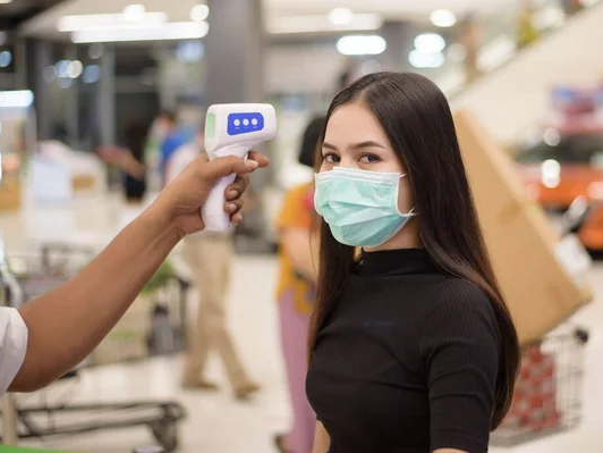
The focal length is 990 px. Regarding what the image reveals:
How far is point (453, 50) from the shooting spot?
1747cm

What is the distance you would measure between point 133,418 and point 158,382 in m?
1.01

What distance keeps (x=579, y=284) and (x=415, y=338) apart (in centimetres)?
213

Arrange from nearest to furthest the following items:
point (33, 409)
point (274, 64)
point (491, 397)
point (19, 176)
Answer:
point (491, 397), point (33, 409), point (19, 176), point (274, 64)

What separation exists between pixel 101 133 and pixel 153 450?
29268 mm

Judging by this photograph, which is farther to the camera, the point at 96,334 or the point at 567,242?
the point at 567,242

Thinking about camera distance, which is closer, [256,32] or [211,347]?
[211,347]

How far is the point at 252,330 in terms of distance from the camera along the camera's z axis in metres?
8.12

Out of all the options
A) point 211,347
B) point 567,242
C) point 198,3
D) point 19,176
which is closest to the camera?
point 567,242

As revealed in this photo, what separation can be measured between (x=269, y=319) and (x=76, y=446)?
11.5ft

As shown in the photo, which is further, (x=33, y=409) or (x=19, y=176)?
(x=19, y=176)

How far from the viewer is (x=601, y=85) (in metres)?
16.2

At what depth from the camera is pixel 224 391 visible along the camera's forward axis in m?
6.36

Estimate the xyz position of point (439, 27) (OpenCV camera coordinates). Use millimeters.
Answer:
(3311, -4769, 23686)

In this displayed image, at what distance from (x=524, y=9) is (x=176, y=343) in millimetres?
10523

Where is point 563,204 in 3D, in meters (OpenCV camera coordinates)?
(3.09, -0.25, 11.60)

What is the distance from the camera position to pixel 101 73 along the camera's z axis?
3028cm

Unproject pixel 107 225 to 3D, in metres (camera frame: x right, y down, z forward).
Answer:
(-3.29, -0.02, 16.75)

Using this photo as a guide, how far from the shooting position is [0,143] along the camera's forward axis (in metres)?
23.2

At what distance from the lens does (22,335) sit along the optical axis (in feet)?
5.73

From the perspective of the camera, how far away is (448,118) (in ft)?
6.19

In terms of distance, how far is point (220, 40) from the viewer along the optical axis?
11.8m

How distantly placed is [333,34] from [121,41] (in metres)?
6.50
